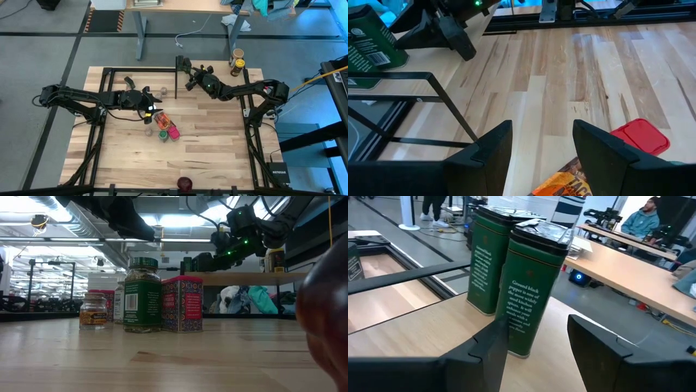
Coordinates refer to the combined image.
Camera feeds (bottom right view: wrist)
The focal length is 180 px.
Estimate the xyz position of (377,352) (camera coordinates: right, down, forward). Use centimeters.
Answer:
(-8.4, 3.5, 10.3)

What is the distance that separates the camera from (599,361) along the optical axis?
0.233 feet

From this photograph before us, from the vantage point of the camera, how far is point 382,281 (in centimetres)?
10.5

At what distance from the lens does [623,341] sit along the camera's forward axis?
0.234 ft

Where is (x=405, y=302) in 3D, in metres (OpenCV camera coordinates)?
(-0.229, 0.020, 0.349)

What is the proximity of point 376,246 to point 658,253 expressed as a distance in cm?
268.5

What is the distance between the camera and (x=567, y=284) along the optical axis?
2463 mm

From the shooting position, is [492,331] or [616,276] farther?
[616,276]

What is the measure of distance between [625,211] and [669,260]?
135.0 centimetres

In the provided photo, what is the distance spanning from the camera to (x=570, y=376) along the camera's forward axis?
4.70 inches

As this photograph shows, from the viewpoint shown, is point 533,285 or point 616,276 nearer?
point 533,285

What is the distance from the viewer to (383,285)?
0.104 m

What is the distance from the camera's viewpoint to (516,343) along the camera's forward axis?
12.2 cm

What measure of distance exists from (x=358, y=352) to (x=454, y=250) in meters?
2.640

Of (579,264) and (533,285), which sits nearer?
(533,285)

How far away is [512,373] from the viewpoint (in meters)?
0.112

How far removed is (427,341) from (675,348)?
241.0 cm
